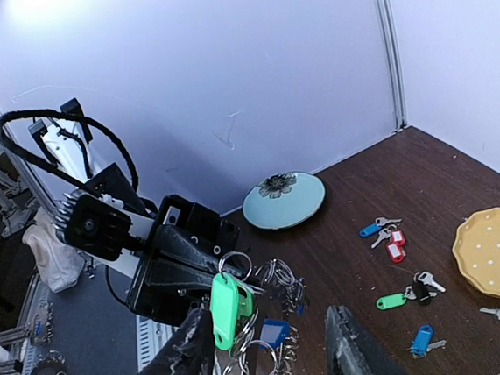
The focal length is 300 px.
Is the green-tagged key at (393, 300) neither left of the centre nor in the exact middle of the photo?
Yes
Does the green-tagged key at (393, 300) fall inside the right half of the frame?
Yes
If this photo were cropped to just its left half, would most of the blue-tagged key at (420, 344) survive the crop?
No
